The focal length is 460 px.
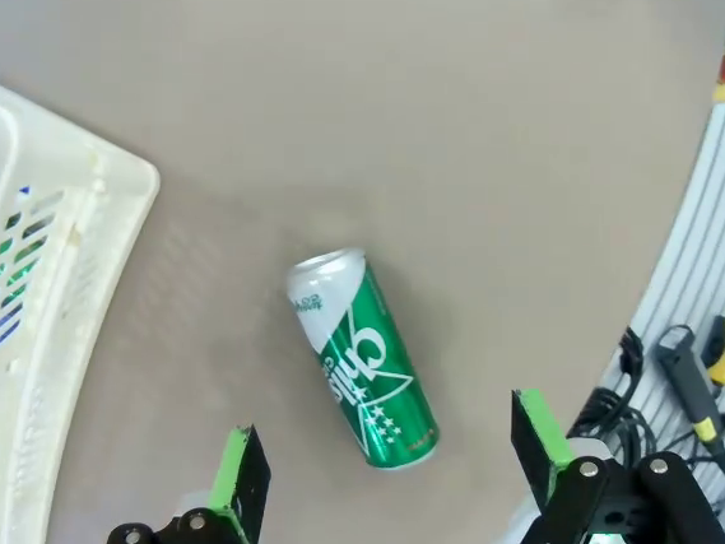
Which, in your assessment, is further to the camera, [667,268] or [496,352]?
[667,268]

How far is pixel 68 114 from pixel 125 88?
0.048m

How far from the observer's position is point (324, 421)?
308 mm

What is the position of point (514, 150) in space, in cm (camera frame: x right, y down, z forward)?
(10.6, -8.5, 30.4)

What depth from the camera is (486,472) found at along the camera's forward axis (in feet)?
1.071

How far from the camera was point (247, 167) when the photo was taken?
28.6 cm

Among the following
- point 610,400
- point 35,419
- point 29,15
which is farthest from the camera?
point 610,400

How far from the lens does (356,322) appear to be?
253mm

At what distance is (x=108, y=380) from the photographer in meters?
0.288

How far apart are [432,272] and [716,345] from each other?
0.445 meters

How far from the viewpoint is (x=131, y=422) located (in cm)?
29.3

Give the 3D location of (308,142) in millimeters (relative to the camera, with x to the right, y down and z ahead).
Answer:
(-34, -84, 288)

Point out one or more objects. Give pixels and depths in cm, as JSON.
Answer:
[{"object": "green can", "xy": [362, 357], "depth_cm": 25.4}, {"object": "desk", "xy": [468, 128], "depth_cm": 29.8}, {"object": "Shopping basket", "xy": [35, 344], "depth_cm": 19.2}]

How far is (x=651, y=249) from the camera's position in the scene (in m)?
0.324

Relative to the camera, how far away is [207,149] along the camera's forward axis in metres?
0.282

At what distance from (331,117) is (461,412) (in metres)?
0.223

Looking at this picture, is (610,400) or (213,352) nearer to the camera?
(213,352)

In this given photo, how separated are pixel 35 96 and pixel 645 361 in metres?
0.649
